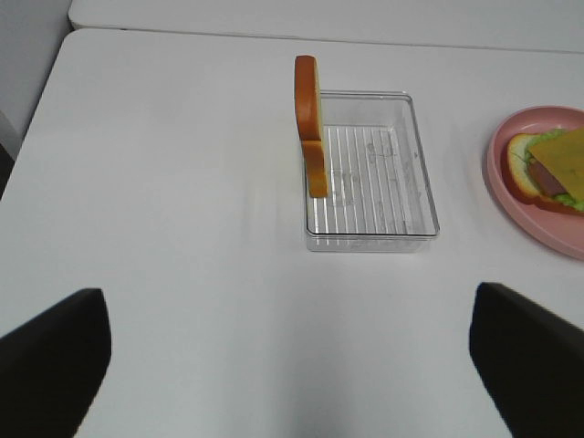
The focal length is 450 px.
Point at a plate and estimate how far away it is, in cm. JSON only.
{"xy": [560, 232], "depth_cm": 50.0}
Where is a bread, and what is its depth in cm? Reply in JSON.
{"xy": [307, 90], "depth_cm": 43.0}
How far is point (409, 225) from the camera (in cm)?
49.9
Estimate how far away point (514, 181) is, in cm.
51.2
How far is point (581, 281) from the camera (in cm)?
47.8
